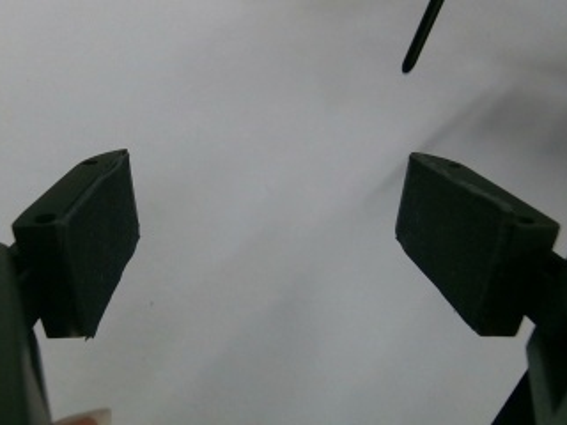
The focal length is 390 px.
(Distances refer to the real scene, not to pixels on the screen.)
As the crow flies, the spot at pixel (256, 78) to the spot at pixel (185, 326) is 0.179 m.
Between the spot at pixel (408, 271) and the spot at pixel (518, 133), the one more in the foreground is the spot at pixel (408, 271).
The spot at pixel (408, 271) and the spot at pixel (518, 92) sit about 0.181 m from each other.
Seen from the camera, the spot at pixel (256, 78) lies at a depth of 0.271 m.
